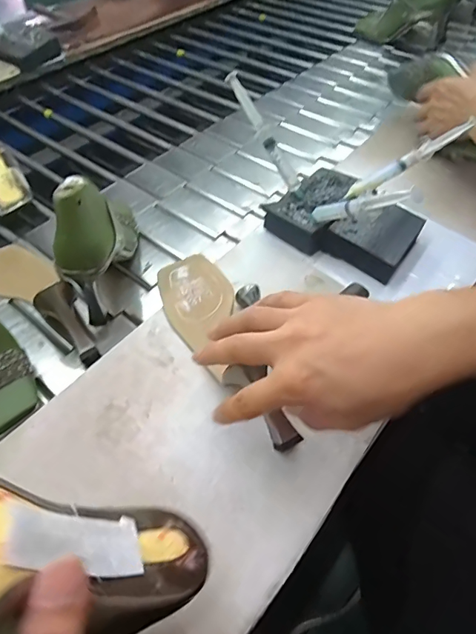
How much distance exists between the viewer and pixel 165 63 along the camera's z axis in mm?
1050

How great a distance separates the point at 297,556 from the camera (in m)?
0.336

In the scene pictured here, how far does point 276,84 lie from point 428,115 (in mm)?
442

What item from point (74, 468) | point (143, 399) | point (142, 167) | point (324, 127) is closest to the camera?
point (74, 468)

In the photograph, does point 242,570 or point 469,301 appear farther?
point 242,570

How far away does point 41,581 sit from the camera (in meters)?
0.175

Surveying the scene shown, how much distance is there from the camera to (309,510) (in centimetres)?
35.5

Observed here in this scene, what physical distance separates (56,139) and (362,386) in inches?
30.91

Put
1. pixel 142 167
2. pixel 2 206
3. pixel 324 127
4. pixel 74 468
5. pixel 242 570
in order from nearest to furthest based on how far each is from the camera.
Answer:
1. pixel 242 570
2. pixel 74 468
3. pixel 2 206
4. pixel 142 167
5. pixel 324 127

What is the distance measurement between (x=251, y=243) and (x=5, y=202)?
0.389 meters

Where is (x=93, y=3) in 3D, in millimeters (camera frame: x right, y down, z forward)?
(-361, -785, 1113)

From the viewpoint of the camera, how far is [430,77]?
2.168ft

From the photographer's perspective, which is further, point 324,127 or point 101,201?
point 324,127

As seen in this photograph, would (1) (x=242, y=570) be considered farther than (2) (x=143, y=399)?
No

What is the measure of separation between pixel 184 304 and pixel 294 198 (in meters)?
0.197

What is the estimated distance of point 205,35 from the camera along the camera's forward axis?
117.5 cm

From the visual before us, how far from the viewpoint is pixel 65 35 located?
3.410ft

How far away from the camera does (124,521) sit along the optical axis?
0.242m

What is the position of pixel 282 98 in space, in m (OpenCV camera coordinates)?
(0.093, -0.454, 0.926)

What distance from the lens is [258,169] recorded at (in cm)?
73.1

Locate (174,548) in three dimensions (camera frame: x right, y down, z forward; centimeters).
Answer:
(-3.6, 13.2, 25.3)

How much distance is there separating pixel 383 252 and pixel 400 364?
0.816ft

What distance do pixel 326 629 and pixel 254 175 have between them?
2.744 ft
